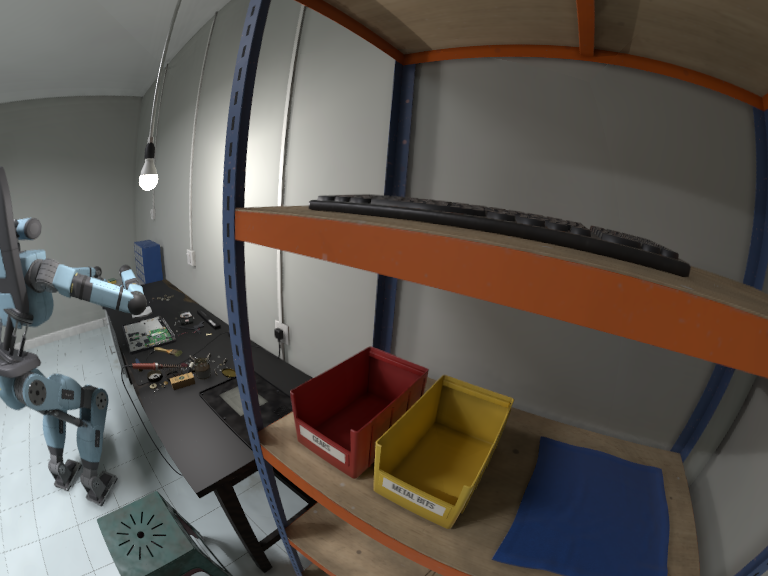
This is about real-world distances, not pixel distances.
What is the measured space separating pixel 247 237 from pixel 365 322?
1.852ft

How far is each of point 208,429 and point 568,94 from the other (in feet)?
4.057

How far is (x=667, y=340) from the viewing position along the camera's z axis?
13.6cm

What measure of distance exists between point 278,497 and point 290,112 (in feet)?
3.847

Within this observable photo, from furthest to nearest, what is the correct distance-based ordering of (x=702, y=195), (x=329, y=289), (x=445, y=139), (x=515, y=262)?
(x=329, y=289) > (x=445, y=139) > (x=702, y=195) > (x=515, y=262)

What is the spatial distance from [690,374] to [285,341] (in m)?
1.283

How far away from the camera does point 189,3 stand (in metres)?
0.935

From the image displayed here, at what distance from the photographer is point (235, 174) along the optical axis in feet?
1.160

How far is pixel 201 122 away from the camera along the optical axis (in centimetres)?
129.5

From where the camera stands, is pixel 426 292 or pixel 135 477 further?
pixel 135 477

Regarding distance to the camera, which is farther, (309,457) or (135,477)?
(135,477)

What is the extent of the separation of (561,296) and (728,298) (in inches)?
5.80

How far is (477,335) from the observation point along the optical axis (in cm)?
69.8

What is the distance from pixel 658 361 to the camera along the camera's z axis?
45.4 centimetres

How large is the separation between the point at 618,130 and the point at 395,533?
816mm

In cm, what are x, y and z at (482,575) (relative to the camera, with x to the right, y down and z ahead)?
(13.6, 39.6, 27.0)

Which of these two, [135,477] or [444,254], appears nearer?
[444,254]

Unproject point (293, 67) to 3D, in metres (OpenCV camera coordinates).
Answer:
(-0.316, -0.771, 0.838)

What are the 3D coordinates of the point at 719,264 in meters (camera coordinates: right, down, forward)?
(0.678, -0.047, 0.342)

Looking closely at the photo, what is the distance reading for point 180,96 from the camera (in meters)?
1.465

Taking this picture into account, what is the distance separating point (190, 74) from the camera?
135.2 centimetres

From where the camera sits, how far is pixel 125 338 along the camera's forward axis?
42.48 inches

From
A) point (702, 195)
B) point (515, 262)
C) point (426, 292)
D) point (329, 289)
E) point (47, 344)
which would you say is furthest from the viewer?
point (47, 344)
